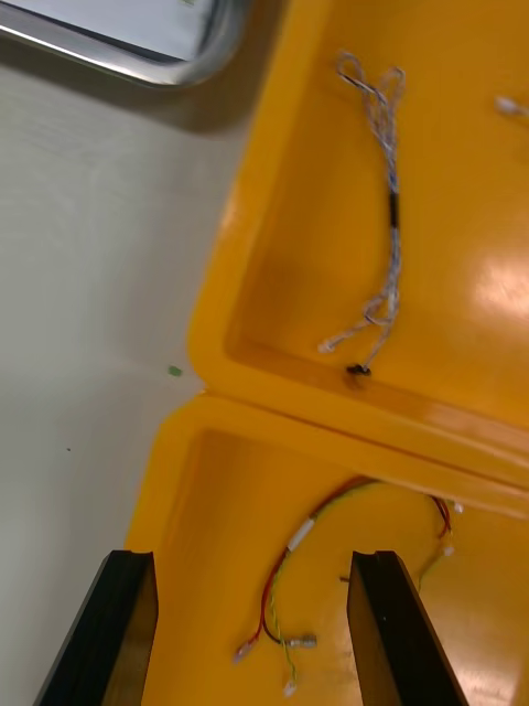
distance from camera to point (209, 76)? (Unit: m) Roughly 0.234 meters.
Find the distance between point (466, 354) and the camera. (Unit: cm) It's about 25.6 centimeters away.
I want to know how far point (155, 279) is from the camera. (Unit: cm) The camera is 25.1 centimeters from point (155, 279).
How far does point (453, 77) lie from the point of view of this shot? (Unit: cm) 23.7 centimeters or so.
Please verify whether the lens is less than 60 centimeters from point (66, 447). yes
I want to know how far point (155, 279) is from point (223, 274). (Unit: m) About 0.078 meters.
